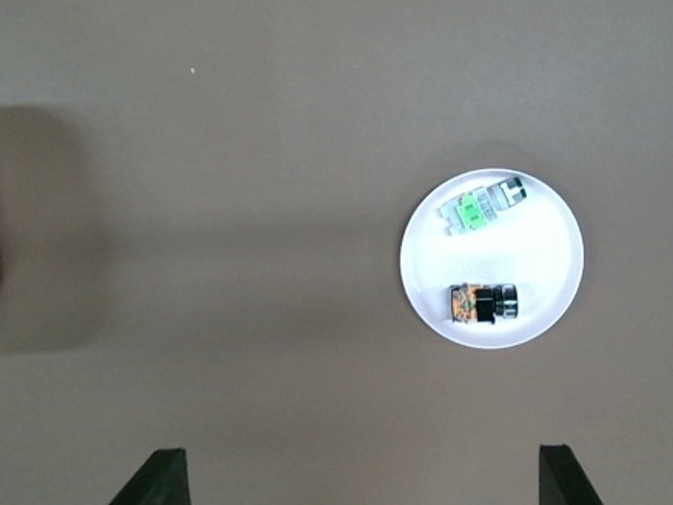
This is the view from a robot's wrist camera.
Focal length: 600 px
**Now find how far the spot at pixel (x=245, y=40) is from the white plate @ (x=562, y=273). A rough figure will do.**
40 cm.

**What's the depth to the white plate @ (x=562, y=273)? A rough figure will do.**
59 cm.

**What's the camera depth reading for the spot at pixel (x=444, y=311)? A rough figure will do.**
61 cm.

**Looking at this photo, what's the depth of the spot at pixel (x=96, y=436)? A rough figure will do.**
69 cm.

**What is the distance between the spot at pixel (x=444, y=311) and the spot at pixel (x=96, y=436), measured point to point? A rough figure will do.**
41 cm.

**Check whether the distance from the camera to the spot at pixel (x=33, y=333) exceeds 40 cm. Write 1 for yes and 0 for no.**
1

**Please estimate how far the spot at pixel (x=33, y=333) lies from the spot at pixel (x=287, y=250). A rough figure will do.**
29 cm.

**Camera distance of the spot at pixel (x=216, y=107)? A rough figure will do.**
61 cm.

